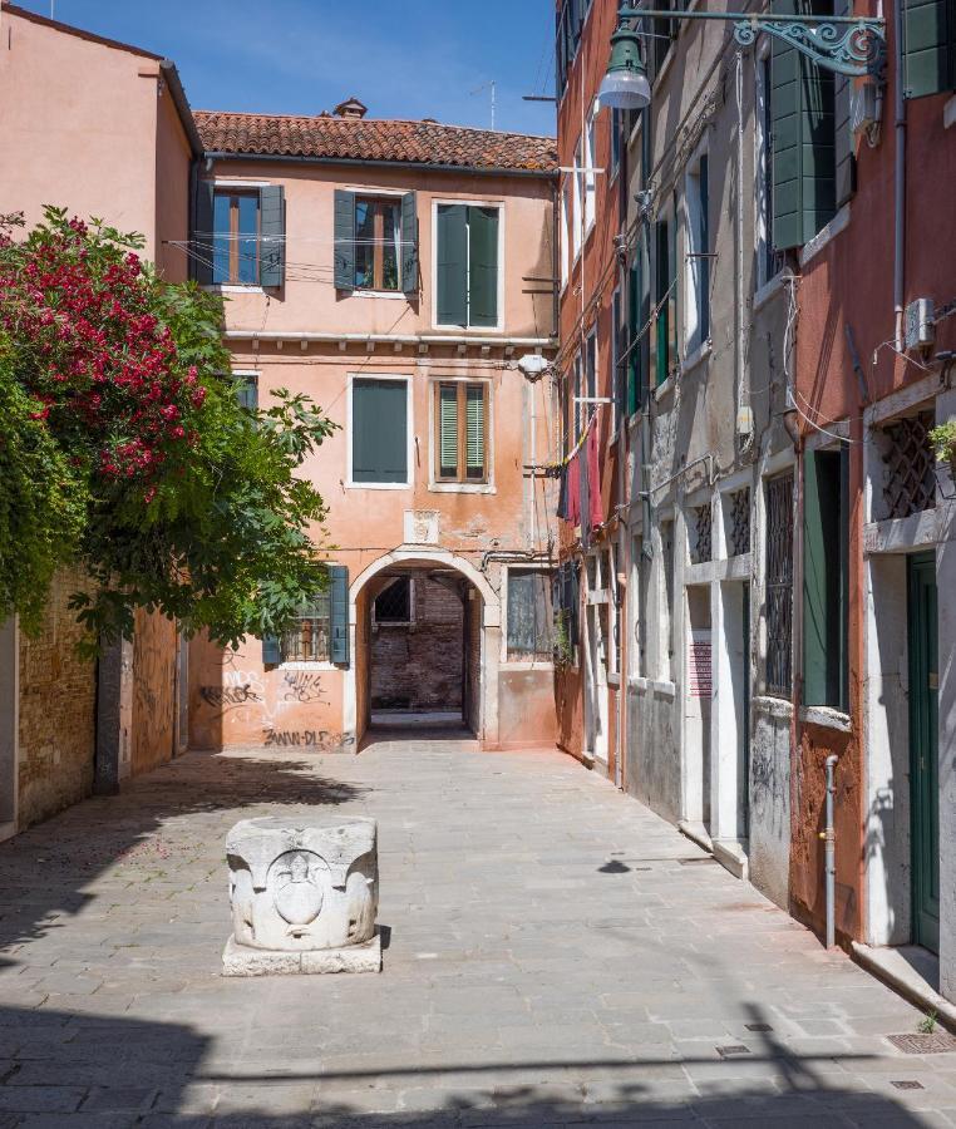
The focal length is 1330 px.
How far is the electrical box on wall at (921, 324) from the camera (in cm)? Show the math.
Opposite edges: (919, 298), (919, 349)
True size: about 23.8 cm
Size in the image = 349 - 298 = 51 px
Depth = focal length * true size / size in the image = 1330 * 23.8 / 51 = 620.7 cm
